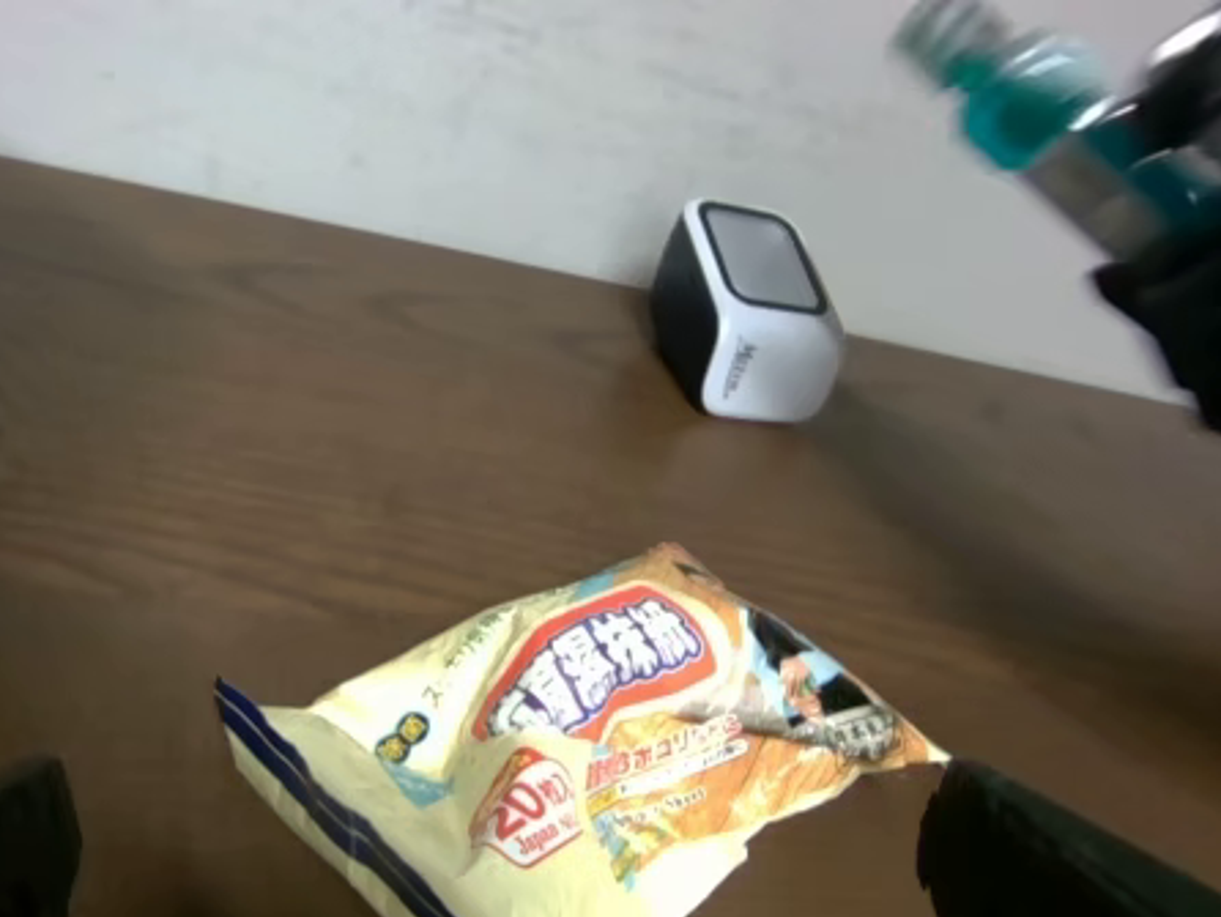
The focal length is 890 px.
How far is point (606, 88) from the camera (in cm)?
54.9
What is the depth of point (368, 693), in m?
0.267
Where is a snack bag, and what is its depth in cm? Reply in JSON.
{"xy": [483, 811], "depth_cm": 23.4}
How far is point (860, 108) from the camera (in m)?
0.571
